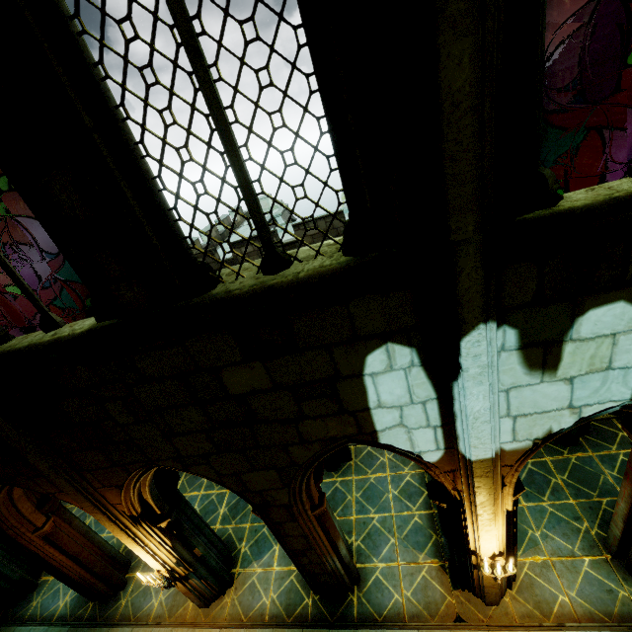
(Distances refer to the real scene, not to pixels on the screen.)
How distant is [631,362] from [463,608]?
571 centimetres

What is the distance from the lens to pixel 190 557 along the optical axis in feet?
21.0

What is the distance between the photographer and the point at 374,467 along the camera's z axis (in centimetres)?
872

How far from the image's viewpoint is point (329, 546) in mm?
5645

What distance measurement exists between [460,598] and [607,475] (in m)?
4.23

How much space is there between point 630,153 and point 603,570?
1910 centimetres

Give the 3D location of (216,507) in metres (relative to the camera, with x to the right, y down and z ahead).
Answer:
(-2.87, 5.52, 9.12)

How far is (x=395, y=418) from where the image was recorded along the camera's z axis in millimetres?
3711

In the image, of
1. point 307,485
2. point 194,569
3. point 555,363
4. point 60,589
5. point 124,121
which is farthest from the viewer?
point 60,589

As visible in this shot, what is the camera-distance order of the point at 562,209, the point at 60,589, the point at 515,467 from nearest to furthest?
the point at 562,209 → the point at 515,467 → the point at 60,589

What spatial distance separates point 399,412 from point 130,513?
511cm

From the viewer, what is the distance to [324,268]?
2801mm

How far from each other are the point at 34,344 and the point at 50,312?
405mm

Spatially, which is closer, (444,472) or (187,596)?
(444,472)

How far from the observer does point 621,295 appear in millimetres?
2719

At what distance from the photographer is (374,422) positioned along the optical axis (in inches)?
148

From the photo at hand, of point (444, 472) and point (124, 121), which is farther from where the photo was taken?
point (444, 472)

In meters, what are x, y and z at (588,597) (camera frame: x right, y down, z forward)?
(4.73, 4.90, 5.50)

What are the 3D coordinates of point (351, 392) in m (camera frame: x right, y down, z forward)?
(0.39, 0.86, 3.56)

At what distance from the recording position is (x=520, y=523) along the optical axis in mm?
6676

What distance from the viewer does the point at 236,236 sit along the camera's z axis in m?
28.1

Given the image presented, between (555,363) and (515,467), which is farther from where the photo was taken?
(515,467)

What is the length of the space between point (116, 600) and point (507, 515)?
30.4ft
